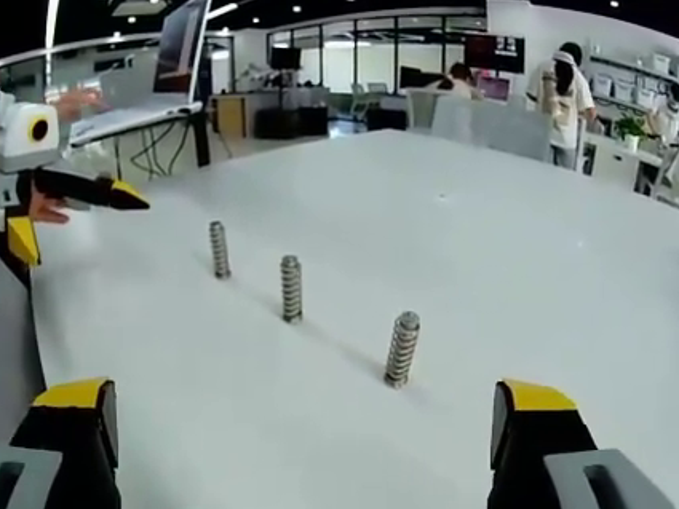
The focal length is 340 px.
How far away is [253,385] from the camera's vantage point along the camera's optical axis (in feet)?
0.69

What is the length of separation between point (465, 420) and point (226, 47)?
658.0cm

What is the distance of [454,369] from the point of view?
0.23 meters

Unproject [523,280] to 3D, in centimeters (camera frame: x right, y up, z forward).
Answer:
(20.4, -3.0, 33.6)

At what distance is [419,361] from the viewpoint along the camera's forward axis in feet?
0.78

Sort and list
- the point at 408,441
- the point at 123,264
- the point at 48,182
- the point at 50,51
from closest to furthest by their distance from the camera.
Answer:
1. the point at 408,441
2. the point at 48,182
3. the point at 123,264
4. the point at 50,51

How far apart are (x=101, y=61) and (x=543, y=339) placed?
633.7 cm

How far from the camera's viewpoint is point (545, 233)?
442 millimetres

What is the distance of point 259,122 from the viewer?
503.7 centimetres

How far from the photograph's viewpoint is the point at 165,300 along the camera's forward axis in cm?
28.5

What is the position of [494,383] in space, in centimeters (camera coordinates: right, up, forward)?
(11.4, -9.3, 21.4)

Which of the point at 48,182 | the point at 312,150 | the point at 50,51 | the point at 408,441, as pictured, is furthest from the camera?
the point at 50,51

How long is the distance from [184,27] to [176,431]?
74.0 centimetres

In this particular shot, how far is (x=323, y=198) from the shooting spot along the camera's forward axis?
1.751 feet

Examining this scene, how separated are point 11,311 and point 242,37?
6524mm

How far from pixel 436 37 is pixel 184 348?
20.701 ft

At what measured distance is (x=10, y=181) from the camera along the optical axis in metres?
0.19

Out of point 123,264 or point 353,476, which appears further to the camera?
point 123,264

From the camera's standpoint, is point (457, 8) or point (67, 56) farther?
point (457, 8)

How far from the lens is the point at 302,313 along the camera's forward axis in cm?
28.3

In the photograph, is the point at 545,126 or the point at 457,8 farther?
the point at 457,8

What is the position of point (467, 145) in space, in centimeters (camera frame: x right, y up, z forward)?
(43.7, 35.4, 104.1)

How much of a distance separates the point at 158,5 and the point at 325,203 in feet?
19.14
